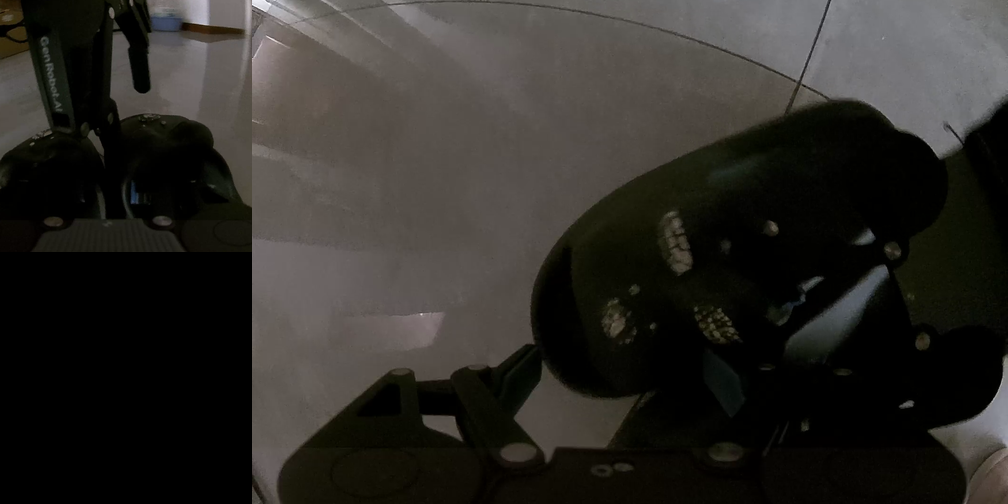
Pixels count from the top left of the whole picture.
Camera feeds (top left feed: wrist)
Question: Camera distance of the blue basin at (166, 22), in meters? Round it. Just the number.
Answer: 1.29

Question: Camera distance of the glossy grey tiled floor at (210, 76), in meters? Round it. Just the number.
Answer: 0.52

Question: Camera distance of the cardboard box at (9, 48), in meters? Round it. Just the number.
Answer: 1.12

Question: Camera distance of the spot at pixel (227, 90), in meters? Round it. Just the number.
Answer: 0.44

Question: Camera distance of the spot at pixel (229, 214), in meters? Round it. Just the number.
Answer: 0.06

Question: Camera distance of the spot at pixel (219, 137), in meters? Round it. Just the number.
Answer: 0.28

